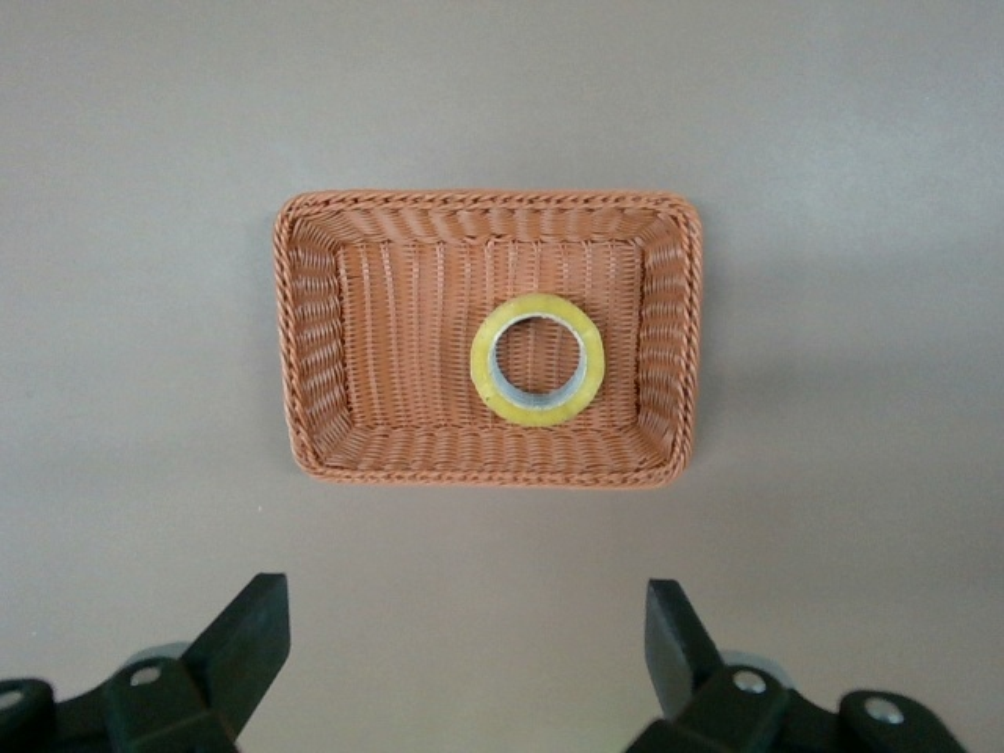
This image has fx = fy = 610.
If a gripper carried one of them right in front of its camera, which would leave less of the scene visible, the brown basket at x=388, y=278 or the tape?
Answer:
The brown basket
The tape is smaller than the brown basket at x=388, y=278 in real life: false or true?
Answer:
True
